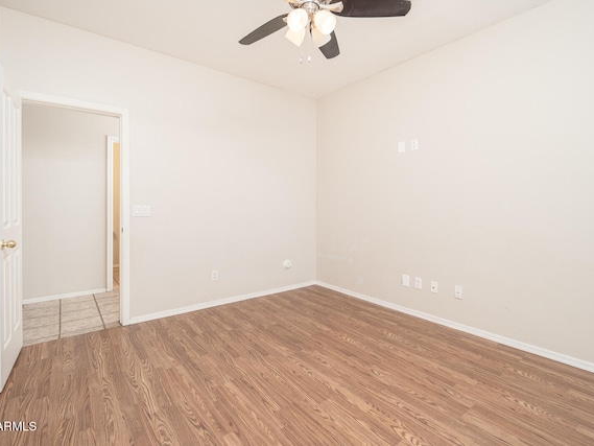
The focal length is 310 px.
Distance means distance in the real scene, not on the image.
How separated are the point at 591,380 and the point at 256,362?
2.29m

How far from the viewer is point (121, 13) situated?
246cm

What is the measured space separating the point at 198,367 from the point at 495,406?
1.92 m

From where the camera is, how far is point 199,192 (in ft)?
11.1

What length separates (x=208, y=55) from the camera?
3.16 meters

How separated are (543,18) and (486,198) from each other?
1406 mm

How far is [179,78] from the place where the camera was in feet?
10.5

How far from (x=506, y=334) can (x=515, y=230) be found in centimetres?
89

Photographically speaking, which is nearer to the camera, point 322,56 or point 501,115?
point 501,115

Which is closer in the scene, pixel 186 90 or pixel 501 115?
pixel 501 115

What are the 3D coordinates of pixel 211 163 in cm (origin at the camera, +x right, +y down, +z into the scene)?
(-98, -68, 347)

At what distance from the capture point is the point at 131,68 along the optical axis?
2942mm

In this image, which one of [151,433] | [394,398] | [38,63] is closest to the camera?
[151,433]

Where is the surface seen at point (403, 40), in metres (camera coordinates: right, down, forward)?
(0.98, -1.68, 2.81)

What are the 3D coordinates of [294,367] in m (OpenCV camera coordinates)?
(-0.02, 1.04, 2.21)

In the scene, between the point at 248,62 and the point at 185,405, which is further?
the point at 248,62

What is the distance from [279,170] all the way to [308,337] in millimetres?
2213

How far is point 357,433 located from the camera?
1.56m

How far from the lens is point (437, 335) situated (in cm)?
275

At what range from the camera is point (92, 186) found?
3948mm

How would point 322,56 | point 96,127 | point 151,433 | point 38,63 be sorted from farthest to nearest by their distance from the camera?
point 96,127
point 322,56
point 38,63
point 151,433

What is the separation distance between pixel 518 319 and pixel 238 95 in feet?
11.8

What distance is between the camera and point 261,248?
12.9 ft
